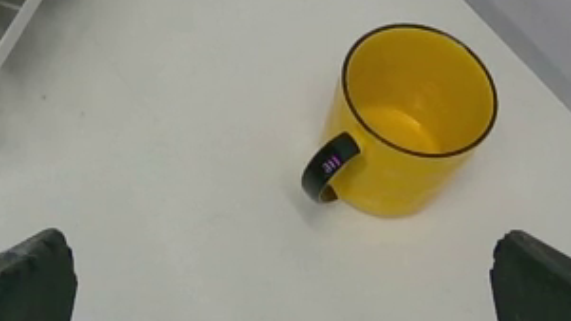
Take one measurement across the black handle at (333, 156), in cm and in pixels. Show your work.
True span ≈ 4.1 cm
Edge pixels: (311, 199), (346, 133)
Apparent span = sqrt((346 - 311)^2 + (199 - 133)^2) = 75 px
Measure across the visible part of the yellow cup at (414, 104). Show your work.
True span ≈ 11.4 cm
Edge pixels: (374, 214), (441, 32)
Apparent span = sqrt((441 - 374)^2 + (214 - 32)^2) = 194 px
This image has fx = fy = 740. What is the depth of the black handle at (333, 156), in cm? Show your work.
Distance from the camera = focal length * true span / apparent span = 740 * 4.1 / 75 = 40.5 cm
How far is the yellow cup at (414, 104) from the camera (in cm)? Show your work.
Distance from the camera = focal length * true span / apparent span = 740 * 11.4 / 194 = 43.5 cm
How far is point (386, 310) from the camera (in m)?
0.429
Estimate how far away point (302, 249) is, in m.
0.440
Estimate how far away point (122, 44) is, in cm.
49.2
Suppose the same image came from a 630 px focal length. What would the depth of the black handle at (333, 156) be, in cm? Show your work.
Distance from the camera = focal length * true span / apparent span = 630 * 4.1 / 75 = 34.4 cm
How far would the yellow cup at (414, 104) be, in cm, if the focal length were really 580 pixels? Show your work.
Distance from the camera = focal length * true span / apparent span = 580 * 11.4 / 194 = 34.1 cm
